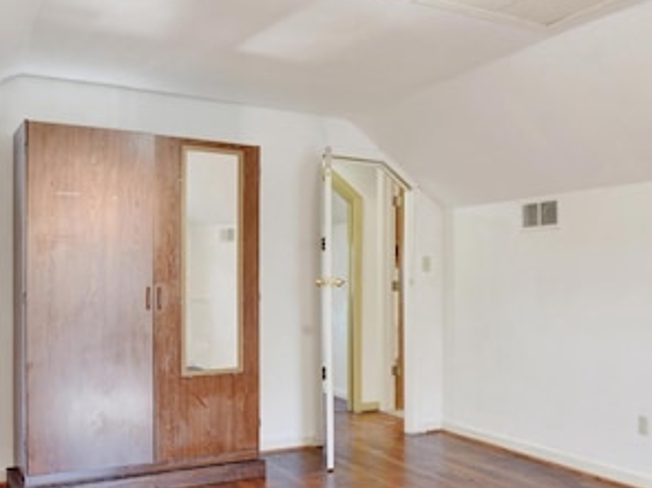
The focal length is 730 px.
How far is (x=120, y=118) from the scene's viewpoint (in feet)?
17.2

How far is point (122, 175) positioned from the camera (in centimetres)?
467

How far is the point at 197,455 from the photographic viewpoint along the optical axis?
4724 mm

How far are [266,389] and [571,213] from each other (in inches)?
101

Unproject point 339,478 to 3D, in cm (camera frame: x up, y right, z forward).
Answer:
(-150, 10, 471)

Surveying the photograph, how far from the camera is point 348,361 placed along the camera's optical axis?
7.13 meters

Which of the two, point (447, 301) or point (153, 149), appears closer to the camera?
point (153, 149)

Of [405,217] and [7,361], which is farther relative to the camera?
[405,217]

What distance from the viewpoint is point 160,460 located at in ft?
15.2

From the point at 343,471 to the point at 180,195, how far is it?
6.74 ft

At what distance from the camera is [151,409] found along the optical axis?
4636 millimetres

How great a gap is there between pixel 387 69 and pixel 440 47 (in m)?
0.53

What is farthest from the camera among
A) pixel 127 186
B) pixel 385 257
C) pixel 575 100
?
pixel 385 257

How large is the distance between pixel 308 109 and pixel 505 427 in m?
2.77

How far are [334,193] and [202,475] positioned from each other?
353 cm

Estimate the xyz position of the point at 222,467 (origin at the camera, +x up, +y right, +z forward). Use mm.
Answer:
(-1400, -619, 4743)

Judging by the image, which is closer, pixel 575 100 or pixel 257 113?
pixel 575 100

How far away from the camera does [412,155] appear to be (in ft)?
18.6

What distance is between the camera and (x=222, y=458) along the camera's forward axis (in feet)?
15.6

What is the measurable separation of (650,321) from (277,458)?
2793 mm

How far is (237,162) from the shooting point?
197 inches

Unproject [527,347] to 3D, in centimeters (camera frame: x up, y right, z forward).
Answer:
(-75, 145, 509)

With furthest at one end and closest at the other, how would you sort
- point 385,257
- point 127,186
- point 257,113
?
1. point 385,257
2. point 257,113
3. point 127,186
